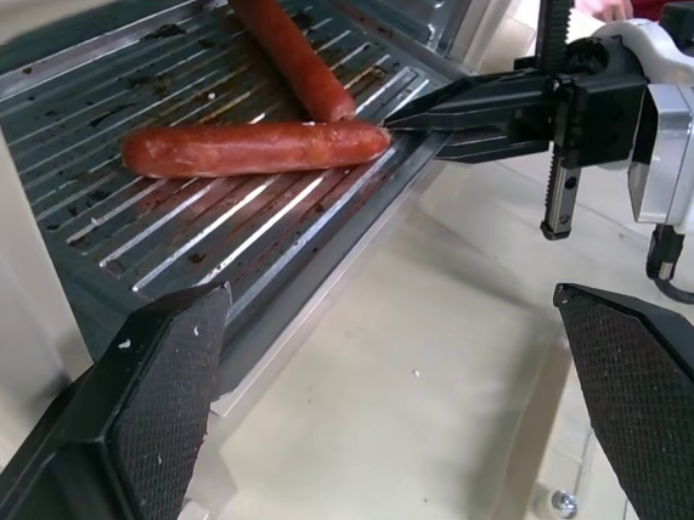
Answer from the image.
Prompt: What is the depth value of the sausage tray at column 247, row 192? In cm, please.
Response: 19.7 cm

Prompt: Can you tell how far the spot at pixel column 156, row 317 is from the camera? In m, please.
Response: 0.075 m

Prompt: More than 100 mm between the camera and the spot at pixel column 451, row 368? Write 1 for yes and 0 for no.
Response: 1

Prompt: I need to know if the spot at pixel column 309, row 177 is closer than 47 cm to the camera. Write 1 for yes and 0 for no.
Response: 1

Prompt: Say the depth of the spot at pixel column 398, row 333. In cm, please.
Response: 23.5 cm

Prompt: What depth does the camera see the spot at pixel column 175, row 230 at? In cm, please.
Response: 17.9 cm

